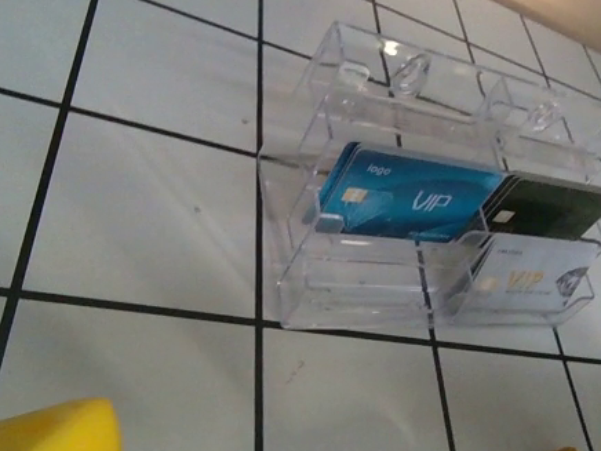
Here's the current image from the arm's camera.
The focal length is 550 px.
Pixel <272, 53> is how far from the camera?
That's 362 mm.
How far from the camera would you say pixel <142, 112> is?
292 mm from the camera.
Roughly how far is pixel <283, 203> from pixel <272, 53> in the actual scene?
Roughly 122 mm.
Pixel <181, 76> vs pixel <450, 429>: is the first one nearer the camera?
No.
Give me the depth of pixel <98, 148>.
Around 269 mm.
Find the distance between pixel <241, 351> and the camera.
Close to 244 mm.
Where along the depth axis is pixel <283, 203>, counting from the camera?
The depth is 295 mm.
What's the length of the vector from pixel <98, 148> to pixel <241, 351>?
About 119 mm.
